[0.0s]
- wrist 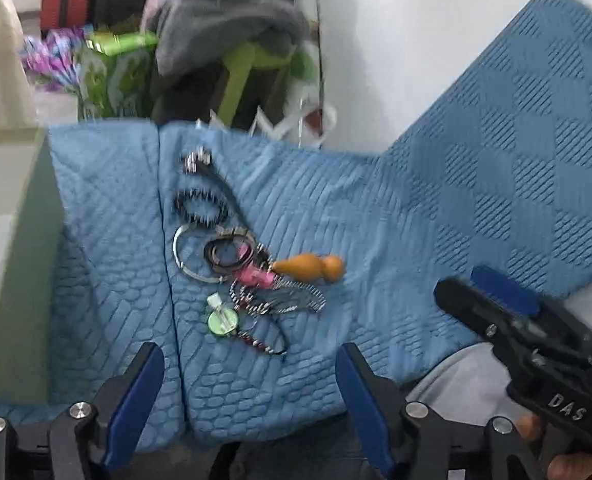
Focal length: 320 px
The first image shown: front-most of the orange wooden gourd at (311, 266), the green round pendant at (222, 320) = green round pendant
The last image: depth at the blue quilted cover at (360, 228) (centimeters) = 42.7
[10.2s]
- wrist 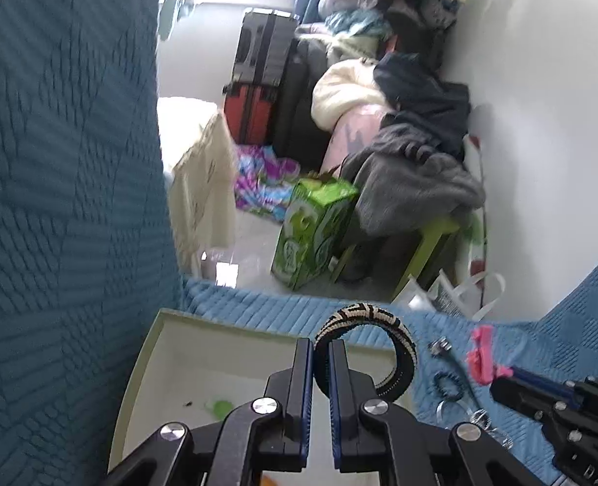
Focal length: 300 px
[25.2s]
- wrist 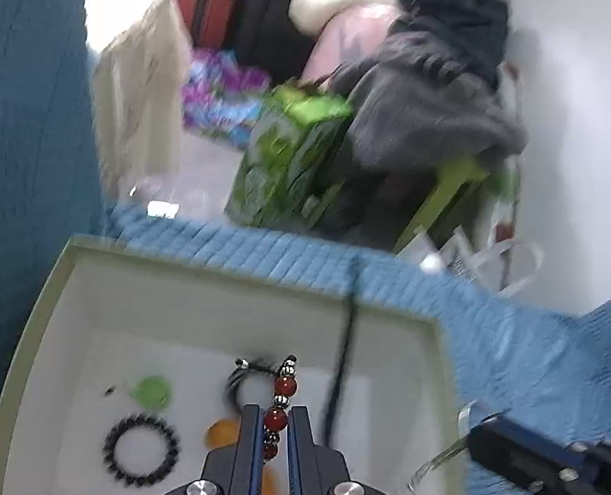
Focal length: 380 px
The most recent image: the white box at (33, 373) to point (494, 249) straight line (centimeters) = 79.0
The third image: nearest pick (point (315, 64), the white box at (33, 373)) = white box at (33, 373)
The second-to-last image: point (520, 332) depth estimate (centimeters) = 49.9
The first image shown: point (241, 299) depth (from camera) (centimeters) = 27.4
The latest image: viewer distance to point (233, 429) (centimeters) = 23.9
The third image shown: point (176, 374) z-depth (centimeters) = 26.7
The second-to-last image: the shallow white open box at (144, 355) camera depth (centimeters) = 22.8
